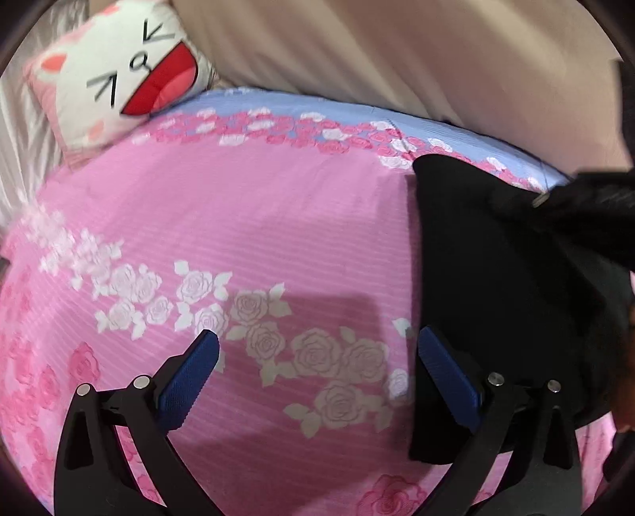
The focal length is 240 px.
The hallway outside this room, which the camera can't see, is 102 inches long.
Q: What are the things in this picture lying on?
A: Pink floral fabric
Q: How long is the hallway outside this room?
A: The hallway is 102 inches long.
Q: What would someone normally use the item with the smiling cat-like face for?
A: It is a cushion, normally used for resting your head or leaning on.
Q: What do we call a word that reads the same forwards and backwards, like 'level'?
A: A word that reads the same in both directions is called a palindrome.
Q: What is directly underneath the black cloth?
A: The pink rose-print fabric
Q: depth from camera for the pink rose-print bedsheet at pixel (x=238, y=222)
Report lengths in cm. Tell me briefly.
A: Along the camera's viewing axis, the pink rose-print bedsheet at pixel (x=238, y=222) is 17.6 cm out.
